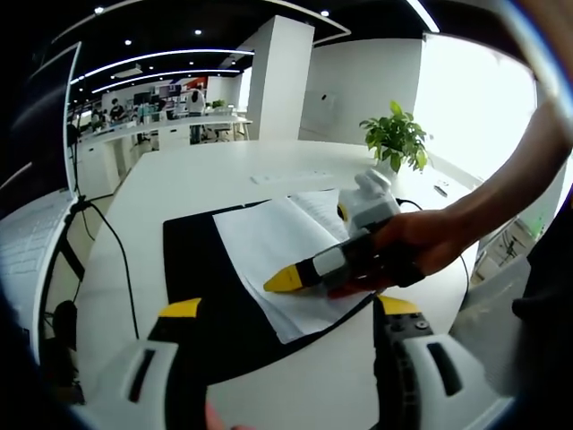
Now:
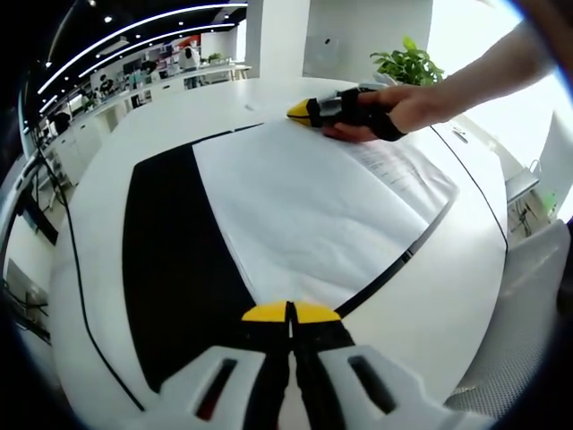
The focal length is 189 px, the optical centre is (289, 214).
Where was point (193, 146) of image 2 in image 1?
[213, 216]
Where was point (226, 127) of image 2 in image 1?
[237, 200]
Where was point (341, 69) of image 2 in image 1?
[335, 127]
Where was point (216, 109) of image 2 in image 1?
[227, 178]
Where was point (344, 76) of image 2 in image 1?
[338, 136]
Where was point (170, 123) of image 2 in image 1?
[188, 184]
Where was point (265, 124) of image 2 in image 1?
[270, 202]
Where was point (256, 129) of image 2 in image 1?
[263, 206]
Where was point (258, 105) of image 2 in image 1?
[261, 178]
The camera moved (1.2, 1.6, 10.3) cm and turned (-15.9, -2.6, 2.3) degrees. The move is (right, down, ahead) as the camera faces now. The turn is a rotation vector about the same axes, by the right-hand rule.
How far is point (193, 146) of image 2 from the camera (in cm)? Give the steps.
In image 1: (213, 216)
Lens distortion: too large to triangulate
Depth ≈ 26.3 cm
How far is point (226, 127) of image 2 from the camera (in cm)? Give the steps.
In image 1: (237, 200)
Lens distortion: too large to triangulate
Depth ≈ 31.3 cm
